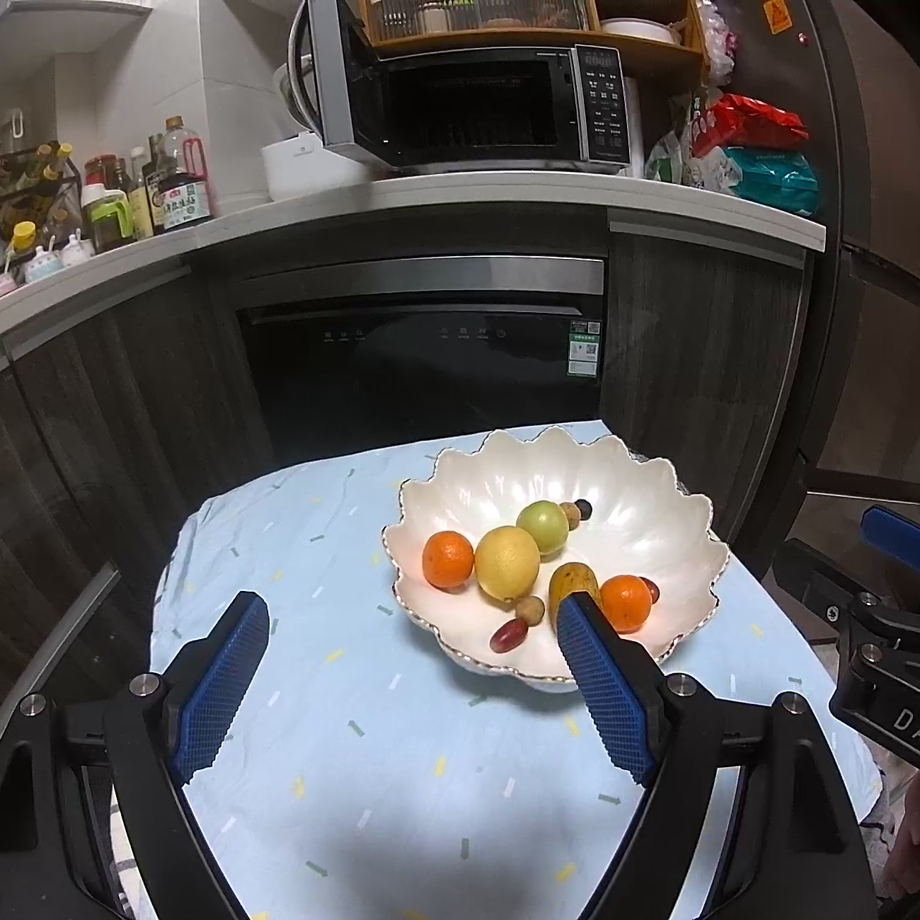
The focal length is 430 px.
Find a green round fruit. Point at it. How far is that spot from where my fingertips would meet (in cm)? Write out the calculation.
Where the fingertips would meet: at (410, 594), depth ≈ 13.1 cm
Green round fruit: at (541, 519), depth ≈ 35.7 cm
Ahead = object depth − fingertip depth = 35.7 − 13.1 = 22.6 cm
Right of the fingertips ≈ 11.1 cm
Down from the fingertips ≈ -0.3 cm
Straight-line distance = √(ahead² + right² + down²) = √(22.6² + 11.1² + (-0.3)²) = 25.2 cm
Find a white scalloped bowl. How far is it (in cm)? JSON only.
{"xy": [647, 529], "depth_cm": 36.5}
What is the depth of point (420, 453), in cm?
54.1
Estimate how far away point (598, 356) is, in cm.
55.5
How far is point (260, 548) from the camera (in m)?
0.427
